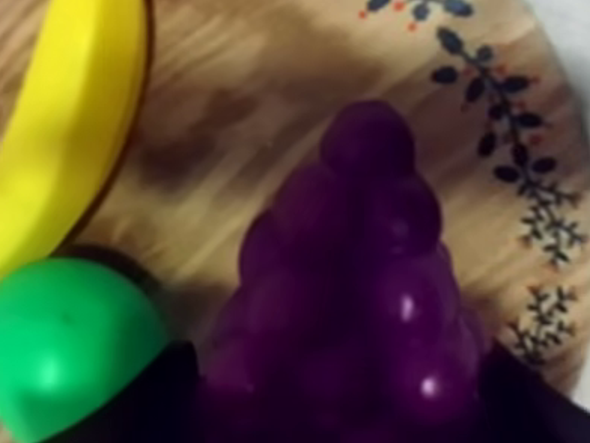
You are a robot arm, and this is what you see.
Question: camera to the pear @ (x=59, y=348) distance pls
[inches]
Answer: That's 5.9 inches.

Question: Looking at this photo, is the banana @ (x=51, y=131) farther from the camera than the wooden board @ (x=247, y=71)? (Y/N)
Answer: N

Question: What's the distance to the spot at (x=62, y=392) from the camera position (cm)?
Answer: Around 15.2 centimeters.

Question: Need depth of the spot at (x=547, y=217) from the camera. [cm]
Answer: Close to 17.0 centimeters.

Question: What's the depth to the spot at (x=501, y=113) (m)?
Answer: Looks like 0.164 meters.

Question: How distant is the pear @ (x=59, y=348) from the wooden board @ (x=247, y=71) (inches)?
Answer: 4.0 inches

